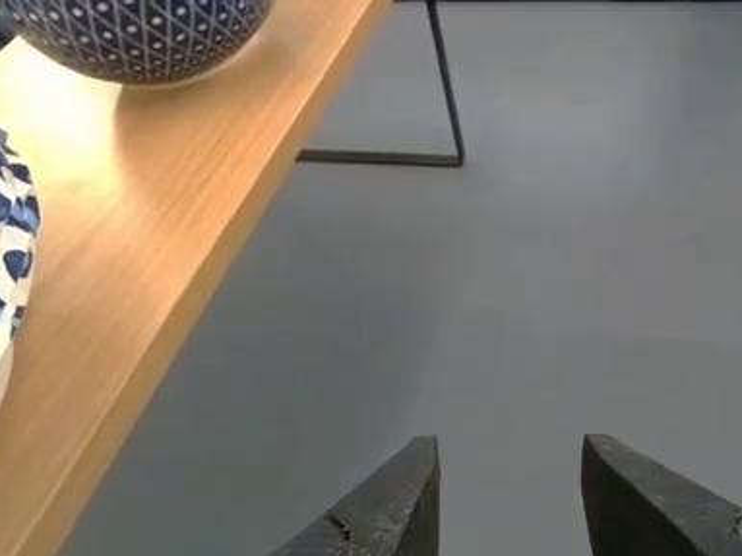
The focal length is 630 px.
Input: What is the Euclidean distance from the gripper fingertips to the bowl at (134,41)? Roughly is fine. Write numbers in words.
Output: twenty-three centimetres
